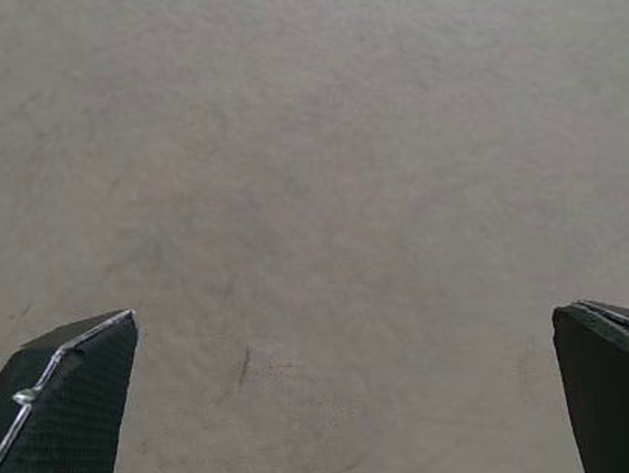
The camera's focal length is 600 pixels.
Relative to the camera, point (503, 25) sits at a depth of 22.0cm.
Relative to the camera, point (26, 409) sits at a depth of 6.6cm.
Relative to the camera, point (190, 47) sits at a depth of 20.8cm.
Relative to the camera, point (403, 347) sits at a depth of 15.9cm.
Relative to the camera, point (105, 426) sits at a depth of 8.5cm.
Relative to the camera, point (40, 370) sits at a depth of 7.3cm.
